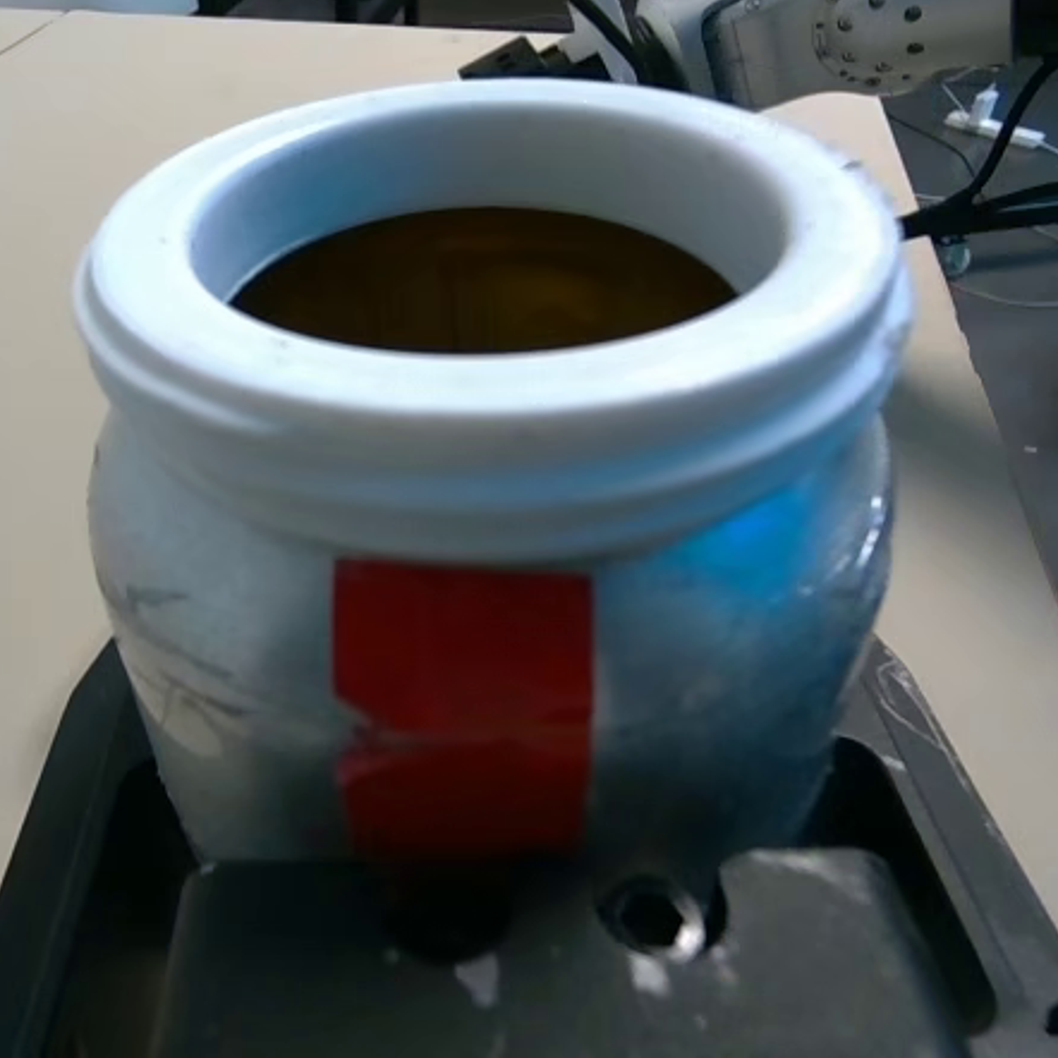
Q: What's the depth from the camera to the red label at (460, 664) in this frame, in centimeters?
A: Maybe 5.9 centimeters.
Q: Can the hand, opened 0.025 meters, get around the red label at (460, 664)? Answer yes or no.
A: Yes.
